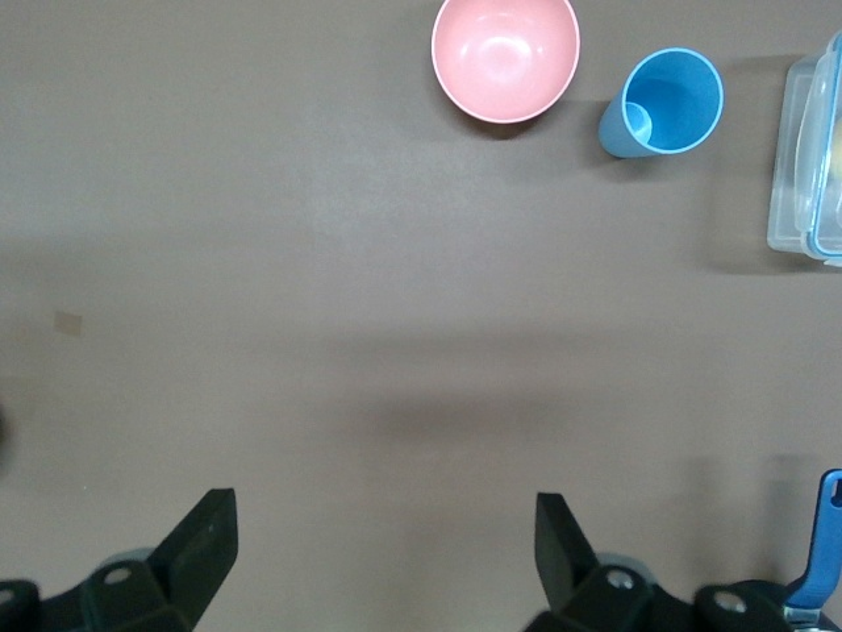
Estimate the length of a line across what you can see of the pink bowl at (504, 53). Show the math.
True size ≈ 13.5 cm
Edge pixels: (433, 61), (576, 61)
Apparent size = 576 - 433 = 143 px
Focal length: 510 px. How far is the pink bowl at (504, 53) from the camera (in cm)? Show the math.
Depth = focal length × true size / apparent size = 510 × 13.5 / 143 = 48.1 cm
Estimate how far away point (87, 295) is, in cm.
55.6
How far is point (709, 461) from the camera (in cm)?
57.0
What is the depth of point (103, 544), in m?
0.597
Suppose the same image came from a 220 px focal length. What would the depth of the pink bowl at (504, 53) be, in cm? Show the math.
Depth = focal length × true size / apparent size = 220 × 13.5 / 143 = 20.8 cm
